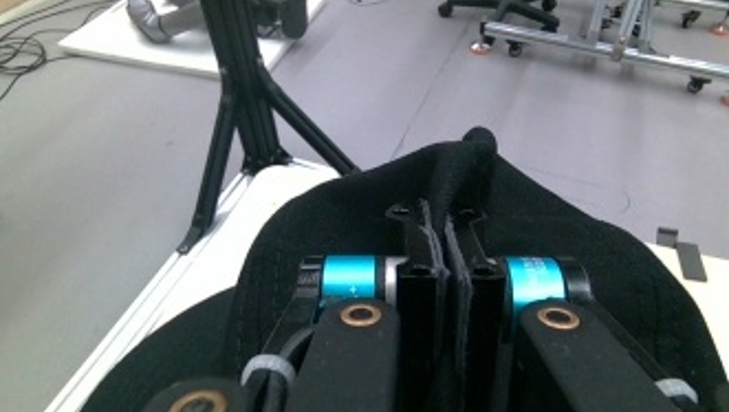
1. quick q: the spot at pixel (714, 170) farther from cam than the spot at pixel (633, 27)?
no
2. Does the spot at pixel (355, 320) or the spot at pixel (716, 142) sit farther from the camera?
That would be the spot at pixel (716, 142).
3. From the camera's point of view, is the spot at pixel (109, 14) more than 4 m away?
no
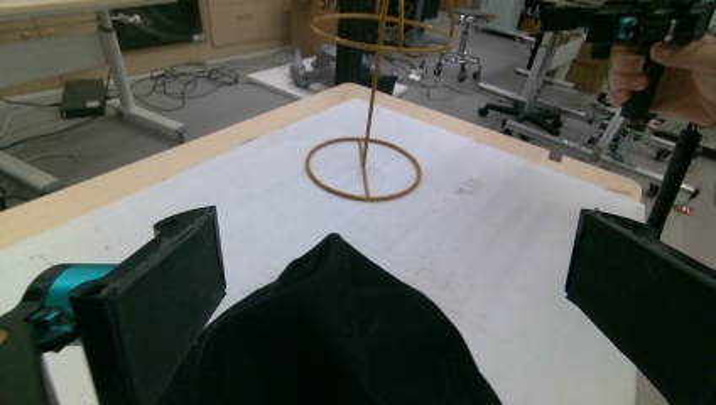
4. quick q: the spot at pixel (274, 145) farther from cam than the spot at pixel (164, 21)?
no
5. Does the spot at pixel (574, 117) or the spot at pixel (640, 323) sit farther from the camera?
That would be the spot at pixel (574, 117).
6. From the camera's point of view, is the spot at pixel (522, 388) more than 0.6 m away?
no
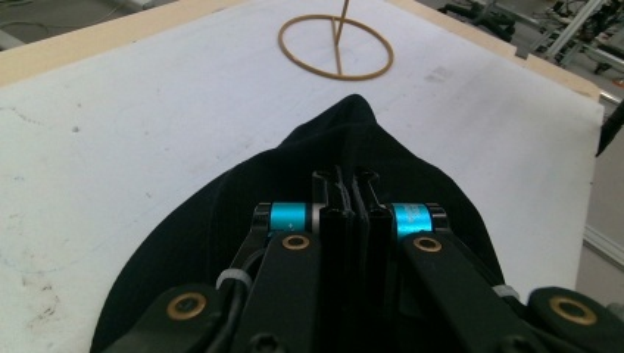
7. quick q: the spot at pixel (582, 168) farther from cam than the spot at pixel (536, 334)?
yes
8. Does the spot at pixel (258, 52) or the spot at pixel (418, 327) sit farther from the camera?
That would be the spot at pixel (258, 52).
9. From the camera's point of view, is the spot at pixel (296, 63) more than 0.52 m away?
no
